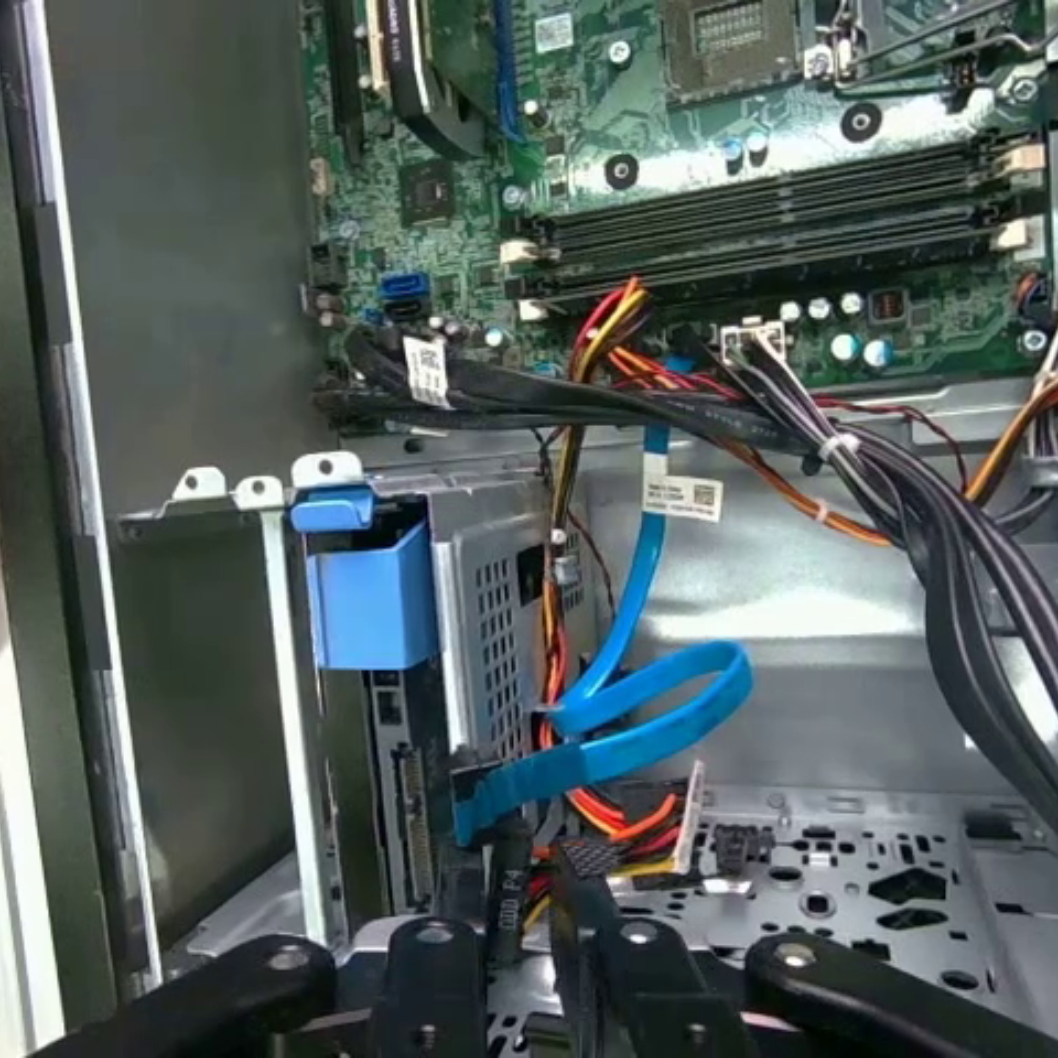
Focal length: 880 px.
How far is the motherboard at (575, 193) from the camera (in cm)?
29.3
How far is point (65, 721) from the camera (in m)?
0.204
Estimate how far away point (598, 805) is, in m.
0.232
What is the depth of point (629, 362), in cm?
25.8
